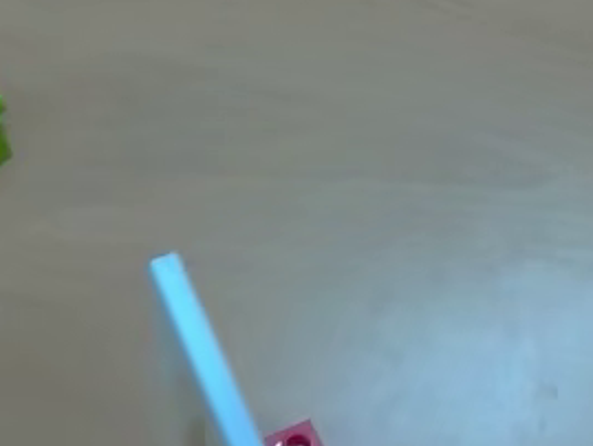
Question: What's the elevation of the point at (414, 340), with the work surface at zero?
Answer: about 0.000 metres

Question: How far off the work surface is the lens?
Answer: about 0.263 metres

